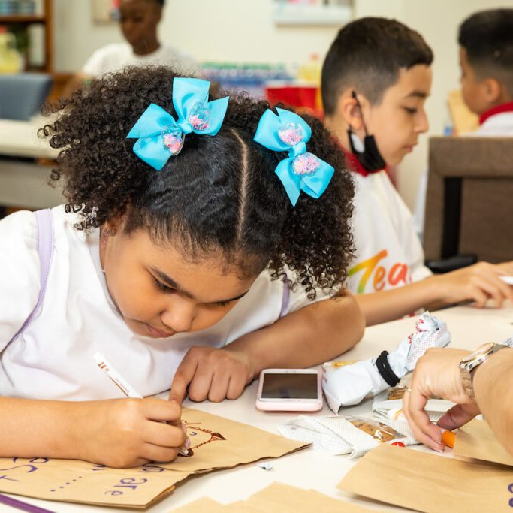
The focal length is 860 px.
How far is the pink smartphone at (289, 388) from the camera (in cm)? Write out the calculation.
Edge pixels: (257, 391), (322, 391)
Physical size across the line of sight ~ 8.7 cm
Apparent size = 322 - 257 = 65 px
Distance from the camera = focal length * physical size / apparent size = 860 * 8.7 / 65 = 115.1 cm
